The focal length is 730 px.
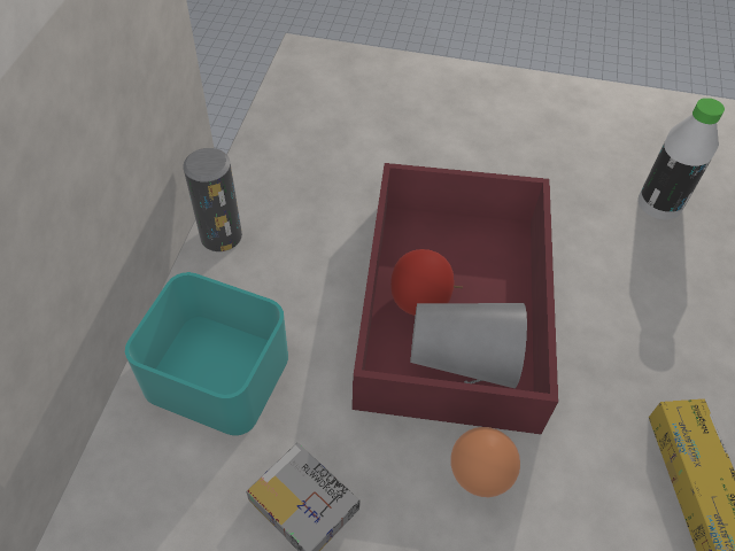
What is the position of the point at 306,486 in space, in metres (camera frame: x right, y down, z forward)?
(-0.060, 0.204, 0.707)

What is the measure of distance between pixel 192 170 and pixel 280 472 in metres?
0.34

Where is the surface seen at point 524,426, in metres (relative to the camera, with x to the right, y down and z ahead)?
(0.162, 0.156, 0.767)

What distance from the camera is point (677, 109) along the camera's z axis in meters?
1.09

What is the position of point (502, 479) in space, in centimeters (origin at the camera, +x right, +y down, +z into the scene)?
(12.6, 19.1, 69.2)

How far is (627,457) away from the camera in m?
0.77

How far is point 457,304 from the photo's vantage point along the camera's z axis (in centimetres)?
78.0

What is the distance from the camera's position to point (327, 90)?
1098mm

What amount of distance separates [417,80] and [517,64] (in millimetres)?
1370

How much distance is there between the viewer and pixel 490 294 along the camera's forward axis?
0.88m

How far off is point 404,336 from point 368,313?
8.6 centimetres

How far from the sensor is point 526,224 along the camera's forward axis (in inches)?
37.26

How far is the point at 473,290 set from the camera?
88.1 centimetres

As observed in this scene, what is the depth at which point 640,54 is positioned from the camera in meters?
2.41

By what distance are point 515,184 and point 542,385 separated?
0.859 ft

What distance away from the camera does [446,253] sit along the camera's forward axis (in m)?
0.92

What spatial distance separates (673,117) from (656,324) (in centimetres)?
37.2

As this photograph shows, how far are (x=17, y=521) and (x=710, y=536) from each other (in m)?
0.85
